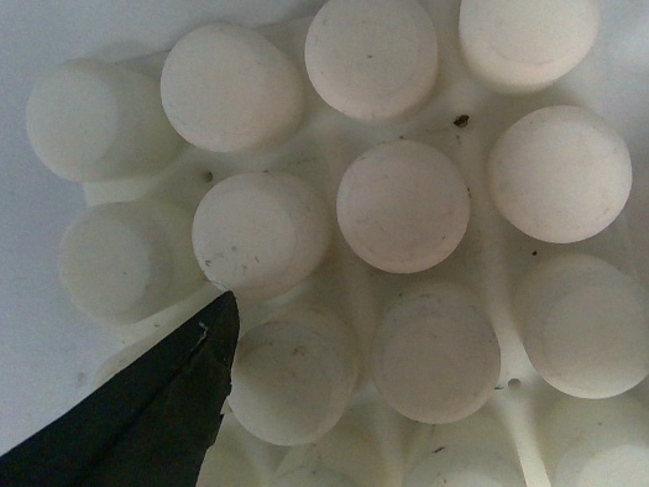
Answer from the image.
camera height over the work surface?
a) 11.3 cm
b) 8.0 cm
a)
